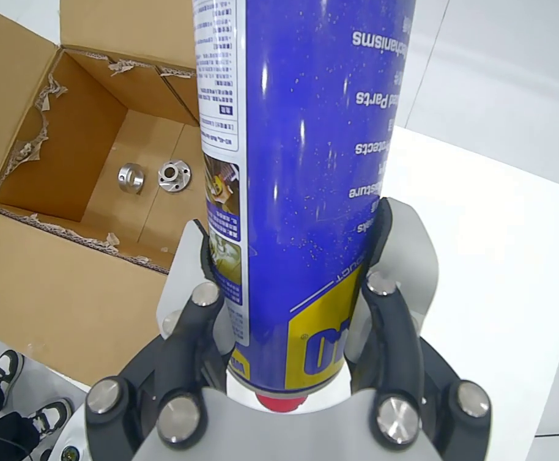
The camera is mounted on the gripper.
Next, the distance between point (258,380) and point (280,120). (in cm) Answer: 9.4 cm
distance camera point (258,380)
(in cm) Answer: 11.6 cm
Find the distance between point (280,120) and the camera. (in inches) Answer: 2.7 in
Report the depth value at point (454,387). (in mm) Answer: 70 mm
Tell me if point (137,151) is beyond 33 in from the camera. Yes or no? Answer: no
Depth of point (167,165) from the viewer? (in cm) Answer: 49.9 cm
